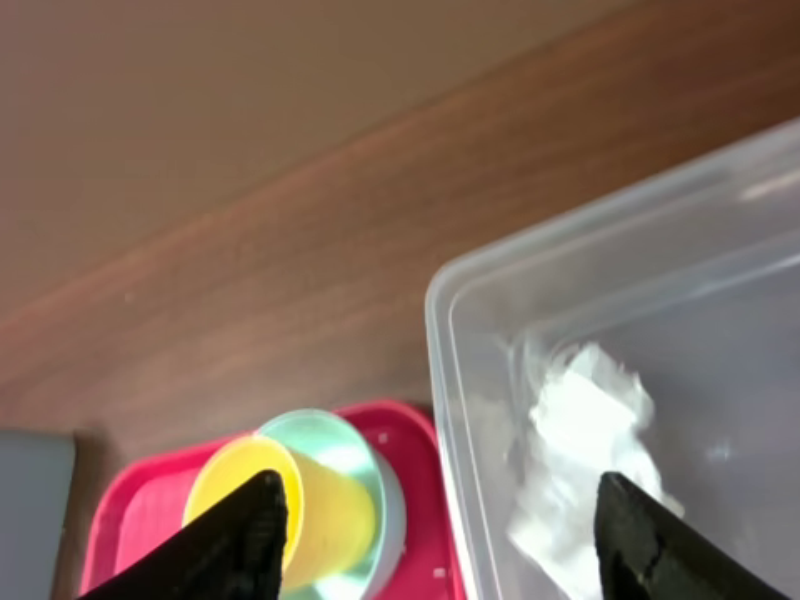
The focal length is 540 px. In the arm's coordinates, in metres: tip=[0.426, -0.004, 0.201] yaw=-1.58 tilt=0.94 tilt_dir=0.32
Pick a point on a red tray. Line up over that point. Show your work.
Red tray: pixel (142, 502)
Where the gripper would land: (612, 534)
Offset right in the image ≈ -0.346 m
Offset up in the image ≈ 0.024 m
Image right, in the arm's axes = (cos(yaw), sin(yaw)) = (cos(-1.58), sin(-1.58)) = (-0.009, -1.000)
Image up, in the arm's axes = (-sin(yaw), cos(yaw)) = (1.000, -0.009)
Move = offset right × image right + offset up × image up = -0.346 × (-0.009, -1.000) + 0.024 × (1.000, -0.009) = (0.027, 0.346) m
Goal = tip + move = (0.426, -0.004) + (0.027, 0.346) = (0.453, 0.342) m
Length of the move = √(0.027² + 0.346²) = 0.347 m
Lined up already (within 0.02 m)? 0.347 ≥ 0.02, so no
